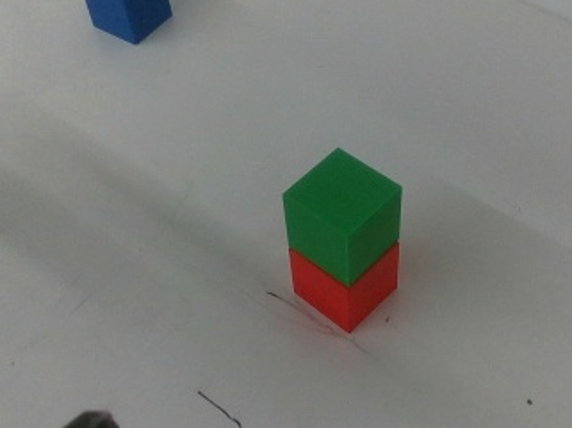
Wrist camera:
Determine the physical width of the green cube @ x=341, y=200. 6.8 cm
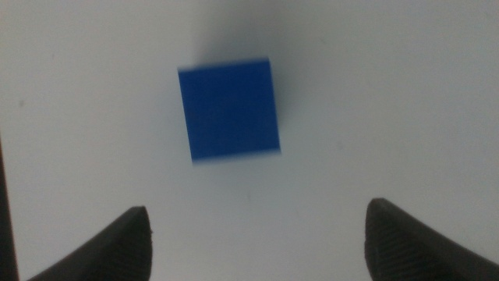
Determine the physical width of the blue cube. 4.7 cm
